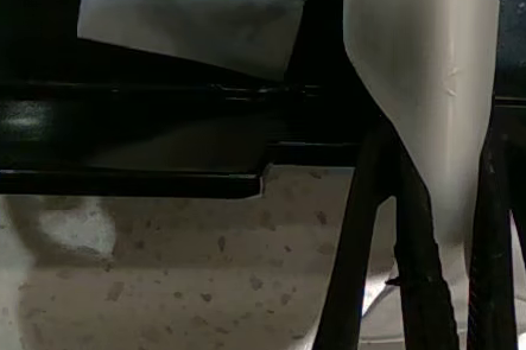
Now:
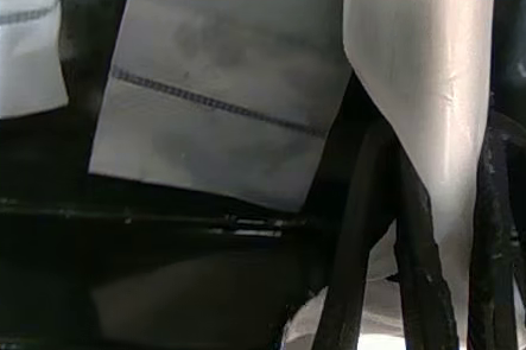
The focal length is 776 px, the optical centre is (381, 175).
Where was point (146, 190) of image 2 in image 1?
[133, 59]
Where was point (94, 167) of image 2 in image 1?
[81, 33]
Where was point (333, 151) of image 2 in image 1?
[313, 14]
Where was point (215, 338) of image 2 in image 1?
[202, 167]
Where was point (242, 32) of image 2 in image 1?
out of view
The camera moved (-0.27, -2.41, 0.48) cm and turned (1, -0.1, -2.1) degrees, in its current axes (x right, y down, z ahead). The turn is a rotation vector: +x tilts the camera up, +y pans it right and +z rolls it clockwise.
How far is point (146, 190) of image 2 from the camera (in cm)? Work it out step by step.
In image 1: (133, 59)
Lens distortion: small
Without the rotation = (133, 59) rotated by (-1, 0.1, 2.1) degrees = (139, 64)
Shift in y = 64 − 190 = -126 px
Pixels from centre = 64 − 175 = -111 px
Depth = (focal length × move down − pixels from centre × move ahead) / shift = (776 × (-2.41) − (-111) × 0.48) / (-126) = (-1870.16 − (-53.28)) / (-126) = -1816.88 / (-126) = 14.4 cm
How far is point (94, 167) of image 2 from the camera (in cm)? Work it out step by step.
In image 1: (81, 33)
Lens distortion: small
Without the rotation = (81, 33) rotated by (-1, 0.1, 2.1) degrees = (89, 36)
Shift in y = 36 − 167 = -131 px
Pixels from centre = 36 − 175 = -139 px
Depth = (focal length × move down − pixels from centre × move ahead) / shift = (776 × (-2.41) − (-139) × 0.48) / (-131) = (-1870.16 − (-66.72)) / (-131) = -1803.44 / (-131) = 13.8 cm
